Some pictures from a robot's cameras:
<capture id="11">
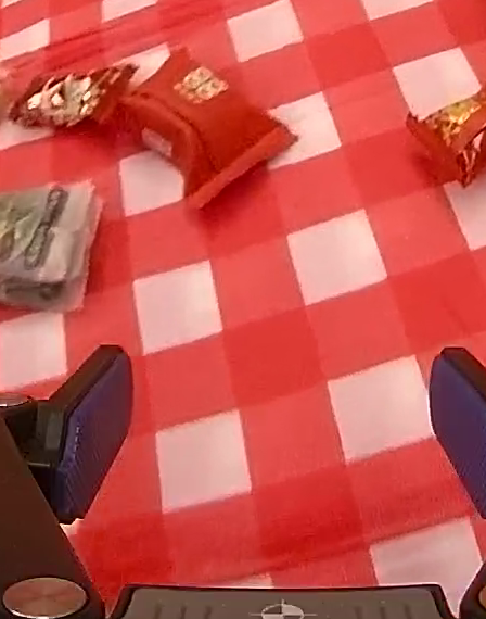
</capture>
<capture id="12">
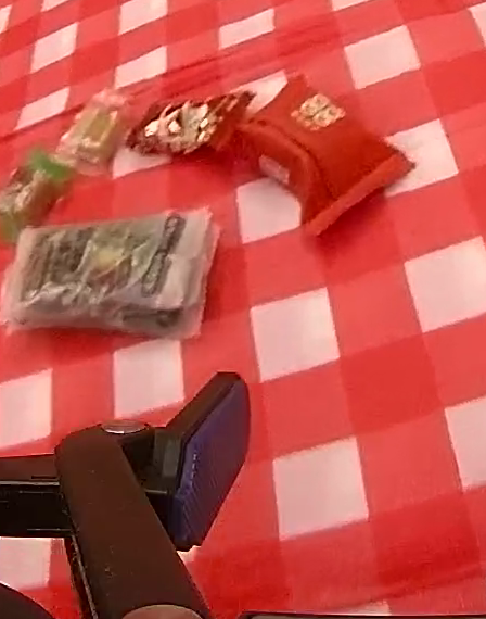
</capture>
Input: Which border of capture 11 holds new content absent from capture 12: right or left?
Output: right
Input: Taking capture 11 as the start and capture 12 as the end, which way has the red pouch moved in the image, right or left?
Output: right
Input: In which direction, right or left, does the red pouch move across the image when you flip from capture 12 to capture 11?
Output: left
